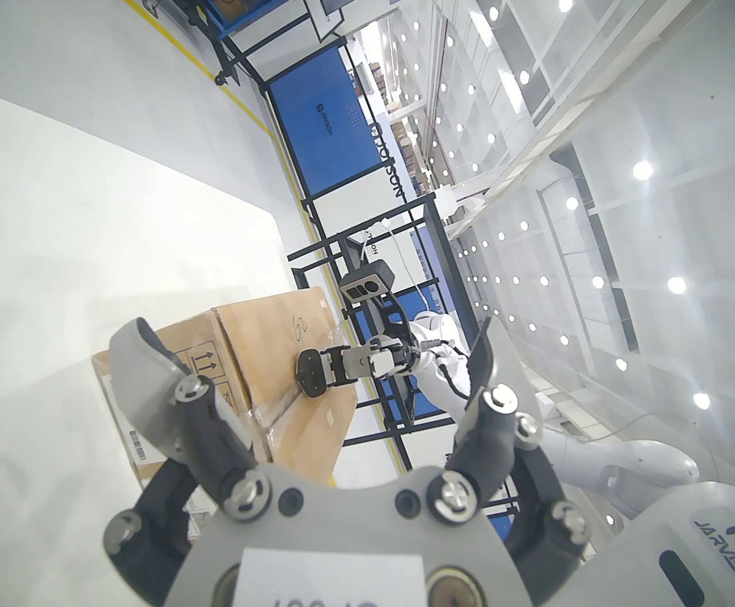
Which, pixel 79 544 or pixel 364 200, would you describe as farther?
pixel 364 200

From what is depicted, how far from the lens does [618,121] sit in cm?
321.9

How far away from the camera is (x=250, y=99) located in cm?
269.1

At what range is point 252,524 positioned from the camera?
52 millimetres

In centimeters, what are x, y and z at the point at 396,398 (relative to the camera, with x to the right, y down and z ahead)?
(16.8, 33.4, 101.7)

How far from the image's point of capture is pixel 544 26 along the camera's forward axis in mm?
2976

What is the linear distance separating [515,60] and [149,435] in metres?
5.444

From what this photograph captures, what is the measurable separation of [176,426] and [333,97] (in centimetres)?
368.4

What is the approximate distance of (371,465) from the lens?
2.469 meters

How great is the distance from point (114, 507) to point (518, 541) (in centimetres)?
33.3

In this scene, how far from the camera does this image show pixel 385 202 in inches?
118.38

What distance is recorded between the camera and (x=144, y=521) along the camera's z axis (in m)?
0.066

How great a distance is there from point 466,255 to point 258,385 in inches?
243.12

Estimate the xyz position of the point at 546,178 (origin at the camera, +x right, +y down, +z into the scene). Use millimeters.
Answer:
(3167, -2107, 4303)

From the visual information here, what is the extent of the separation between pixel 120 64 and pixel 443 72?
15.444 ft

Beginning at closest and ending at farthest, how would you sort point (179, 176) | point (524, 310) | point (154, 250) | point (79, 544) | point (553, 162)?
point (79, 544) < point (154, 250) < point (179, 176) < point (553, 162) < point (524, 310)

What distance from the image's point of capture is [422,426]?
3.403 ft

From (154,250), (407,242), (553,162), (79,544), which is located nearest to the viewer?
(79,544)

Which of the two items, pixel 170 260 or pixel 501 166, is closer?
pixel 170 260

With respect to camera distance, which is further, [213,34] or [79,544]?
[213,34]

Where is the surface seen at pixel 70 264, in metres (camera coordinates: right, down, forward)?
(-0.297, -0.046, 0.273)

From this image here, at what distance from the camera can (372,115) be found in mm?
2897

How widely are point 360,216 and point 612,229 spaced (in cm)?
367.7
